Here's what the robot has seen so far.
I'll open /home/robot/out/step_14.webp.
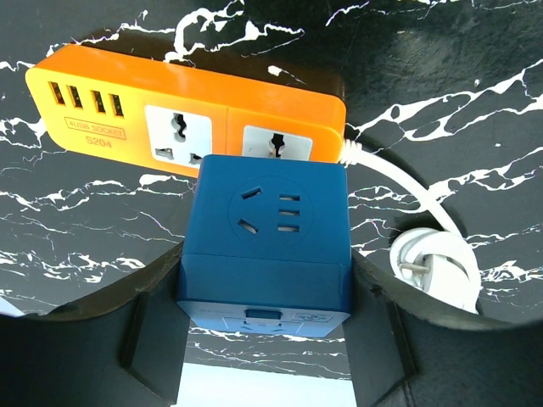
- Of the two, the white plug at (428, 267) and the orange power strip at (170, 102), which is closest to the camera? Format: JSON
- {"result": "orange power strip"}
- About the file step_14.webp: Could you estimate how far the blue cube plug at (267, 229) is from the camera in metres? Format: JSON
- {"result_m": 0.117}
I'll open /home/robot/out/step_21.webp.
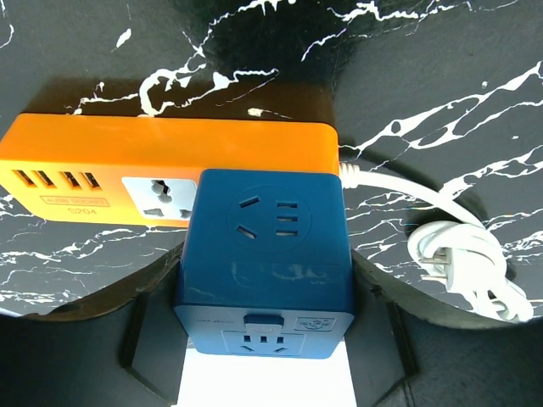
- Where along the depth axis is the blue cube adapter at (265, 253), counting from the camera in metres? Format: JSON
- {"result_m": 0.112}
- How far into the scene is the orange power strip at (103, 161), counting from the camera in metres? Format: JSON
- {"result_m": 0.140}
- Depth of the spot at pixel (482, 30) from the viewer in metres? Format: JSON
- {"result_m": 0.117}
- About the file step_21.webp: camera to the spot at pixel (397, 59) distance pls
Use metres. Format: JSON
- {"result_m": 0.127}
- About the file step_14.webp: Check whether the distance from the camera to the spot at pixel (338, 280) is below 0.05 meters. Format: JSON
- {"result": false}
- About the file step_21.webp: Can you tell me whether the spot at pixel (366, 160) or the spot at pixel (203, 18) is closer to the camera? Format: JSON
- {"result": "spot at pixel (203, 18)"}
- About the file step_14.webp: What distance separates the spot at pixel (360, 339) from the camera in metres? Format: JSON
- {"result_m": 0.104}
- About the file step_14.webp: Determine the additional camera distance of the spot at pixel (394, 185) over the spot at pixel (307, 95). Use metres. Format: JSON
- {"result_m": 0.036}
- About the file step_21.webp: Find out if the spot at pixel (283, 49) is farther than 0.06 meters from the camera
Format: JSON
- {"result": true}
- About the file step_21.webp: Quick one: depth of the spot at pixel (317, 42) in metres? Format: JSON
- {"result_m": 0.123}
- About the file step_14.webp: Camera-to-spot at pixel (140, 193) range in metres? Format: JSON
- {"result_m": 0.249}
